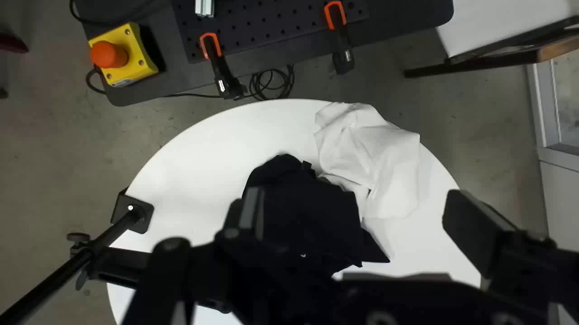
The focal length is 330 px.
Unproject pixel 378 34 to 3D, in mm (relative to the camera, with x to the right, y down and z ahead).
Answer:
(160, -229, 588)

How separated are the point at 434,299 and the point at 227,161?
0.698m

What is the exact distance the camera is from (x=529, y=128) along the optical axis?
153.3cm

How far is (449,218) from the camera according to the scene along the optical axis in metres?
0.156

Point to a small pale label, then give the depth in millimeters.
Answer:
(122, 83), 585 millimeters

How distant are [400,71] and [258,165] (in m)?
1.005

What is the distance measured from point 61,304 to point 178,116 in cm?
131.3

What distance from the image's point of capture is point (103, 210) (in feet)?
5.623

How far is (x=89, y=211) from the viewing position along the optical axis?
1715mm

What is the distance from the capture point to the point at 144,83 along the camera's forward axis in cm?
61.8

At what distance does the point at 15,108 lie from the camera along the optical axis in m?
1.597

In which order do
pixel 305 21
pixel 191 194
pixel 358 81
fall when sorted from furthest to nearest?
pixel 358 81 → pixel 191 194 → pixel 305 21

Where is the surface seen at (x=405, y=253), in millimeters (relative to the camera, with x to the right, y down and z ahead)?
(285, 223, 810)

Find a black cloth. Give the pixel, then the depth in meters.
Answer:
(312, 212), 0.691 meters

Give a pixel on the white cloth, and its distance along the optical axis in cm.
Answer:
[373, 151], 68.8 cm

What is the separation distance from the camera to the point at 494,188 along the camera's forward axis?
1589 mm

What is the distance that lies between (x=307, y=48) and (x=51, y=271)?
1.960 metres

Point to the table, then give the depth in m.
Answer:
[212,144], 0.756 m

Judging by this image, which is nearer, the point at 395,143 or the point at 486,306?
the point at 486,306

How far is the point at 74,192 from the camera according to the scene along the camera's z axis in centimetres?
169.4

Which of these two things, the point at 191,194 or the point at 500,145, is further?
the point at 500,145
